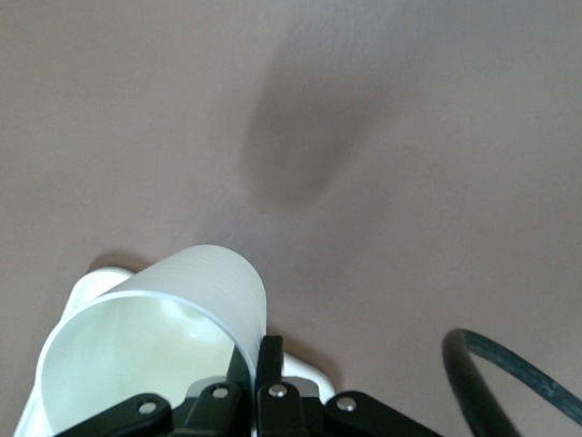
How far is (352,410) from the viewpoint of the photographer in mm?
107

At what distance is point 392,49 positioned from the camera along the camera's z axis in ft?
0.780

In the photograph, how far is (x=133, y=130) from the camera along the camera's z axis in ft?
0.887

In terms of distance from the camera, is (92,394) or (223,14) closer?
(92,394)

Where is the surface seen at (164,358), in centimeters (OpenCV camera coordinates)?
(-6.0, 6.6, 19.7)

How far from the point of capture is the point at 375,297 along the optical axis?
298mm

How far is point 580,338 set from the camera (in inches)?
11.56

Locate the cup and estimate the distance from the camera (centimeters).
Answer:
(154,343), 19.7 centimeters

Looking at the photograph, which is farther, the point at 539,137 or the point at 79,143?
the point at 79,143

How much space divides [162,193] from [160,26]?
107 millimetres

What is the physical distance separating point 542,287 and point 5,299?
15.93 inches

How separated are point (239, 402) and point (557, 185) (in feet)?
0.782

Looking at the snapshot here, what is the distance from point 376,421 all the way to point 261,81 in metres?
0.203

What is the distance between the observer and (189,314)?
0.221 metres

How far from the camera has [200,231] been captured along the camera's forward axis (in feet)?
0.961

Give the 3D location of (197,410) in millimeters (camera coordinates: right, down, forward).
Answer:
(-25, 50, 110)

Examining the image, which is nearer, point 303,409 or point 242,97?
point 303,409

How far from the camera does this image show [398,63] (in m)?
0.240
